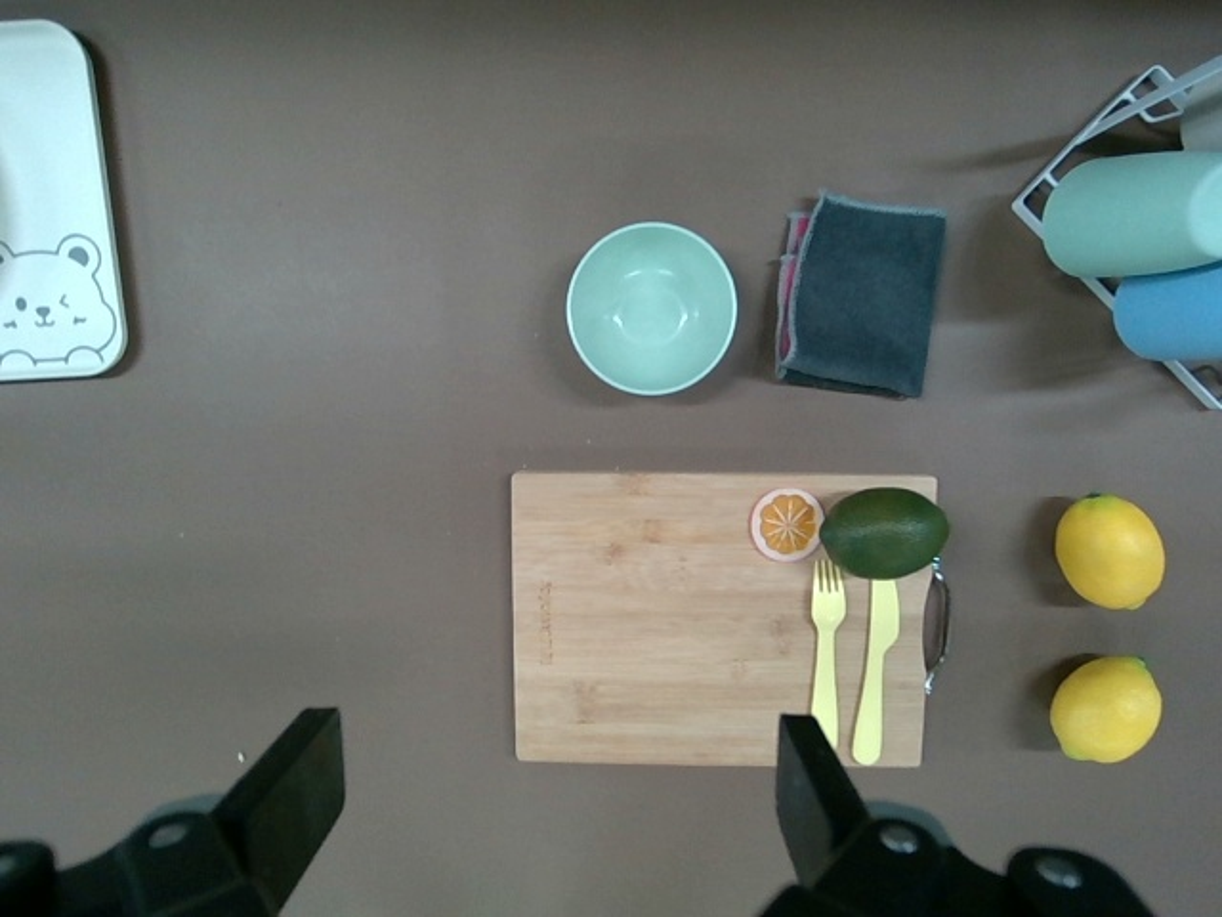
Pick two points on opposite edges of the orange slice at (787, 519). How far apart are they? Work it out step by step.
Real span ≈ 5.5 cm
Opposite edges: (787, 490), (787, 560)
Span in pixels = 560 - 490 = 70 px
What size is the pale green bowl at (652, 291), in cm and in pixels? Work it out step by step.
Real span ≈ 12.2 cm
Opposite edges: (652, 222), (652, 394)
Span in pixels = 394 - 222 = 172 px
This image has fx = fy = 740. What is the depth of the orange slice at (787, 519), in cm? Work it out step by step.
Depth = focal length · real span / span in pixels = 740 · 5.5 / 70 = 58.1 cm
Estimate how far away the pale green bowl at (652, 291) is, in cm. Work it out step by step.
Depth = focal length · real span / span in pixels = 740 · 12.2 / 172 = 52.5 cm
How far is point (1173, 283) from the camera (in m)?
0.463
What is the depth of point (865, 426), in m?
0.578
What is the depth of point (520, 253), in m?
0.574
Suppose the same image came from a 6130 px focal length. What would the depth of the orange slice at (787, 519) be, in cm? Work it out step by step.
Depth = focal length · real span / span in pixels = 6130 · 5.5 / 70 = 481.6 cm
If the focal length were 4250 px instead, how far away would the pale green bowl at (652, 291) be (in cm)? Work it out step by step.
Depth = focal length · real span / span in pixels = 4250 · 12.2 / 172 = 301.5 cm
